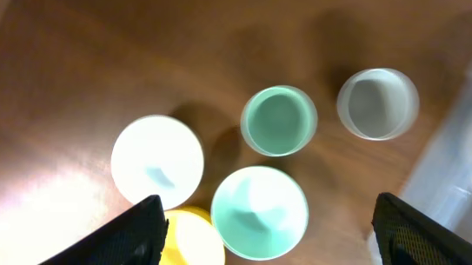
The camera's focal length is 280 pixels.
Operator: Would it be wrong to say the white cup at pixel (379, 96) is in the right half of the picture?
Robot: No
Operator: With the photo rotated by one half turn, is the mint green plastic cup at pixel (259, 209) to the left or right of the white cup at pixel (379, 96)?
Robot: Right
